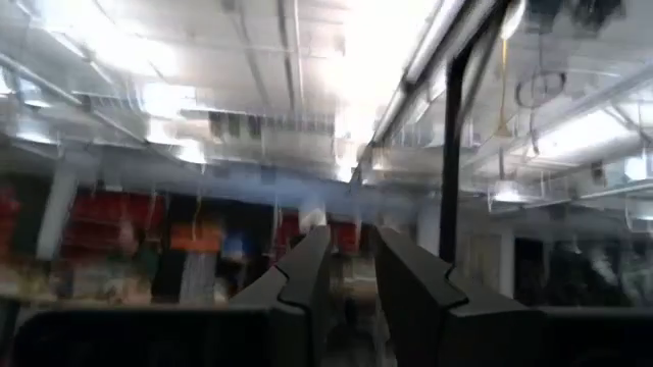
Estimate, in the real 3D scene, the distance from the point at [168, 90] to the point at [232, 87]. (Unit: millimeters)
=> 731mm
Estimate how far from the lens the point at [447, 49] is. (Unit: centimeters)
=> 157.2cm
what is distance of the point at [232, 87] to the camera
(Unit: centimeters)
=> 350.5cm
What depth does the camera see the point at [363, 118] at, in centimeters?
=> 392.1cm
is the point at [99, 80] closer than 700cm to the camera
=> yes
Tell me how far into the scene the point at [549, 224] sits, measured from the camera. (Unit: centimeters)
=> 521.5cm
